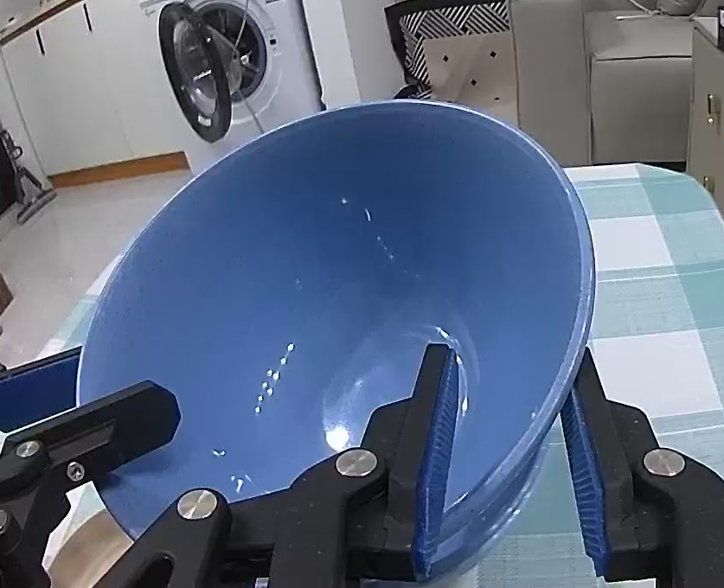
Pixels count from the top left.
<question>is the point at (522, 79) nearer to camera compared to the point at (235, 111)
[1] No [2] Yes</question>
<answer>[2] Yes</answer>
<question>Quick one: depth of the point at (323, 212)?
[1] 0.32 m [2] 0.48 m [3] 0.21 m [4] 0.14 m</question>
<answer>[3] 0.21 m</answer>
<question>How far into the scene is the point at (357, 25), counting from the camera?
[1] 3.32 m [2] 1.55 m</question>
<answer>[2] 1.55 m</answer>
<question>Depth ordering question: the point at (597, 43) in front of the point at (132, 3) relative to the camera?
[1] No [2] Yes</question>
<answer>[2] Yes</answer>
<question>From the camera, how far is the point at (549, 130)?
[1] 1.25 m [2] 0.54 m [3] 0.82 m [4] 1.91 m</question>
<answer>[1] 1.25 m</answer>
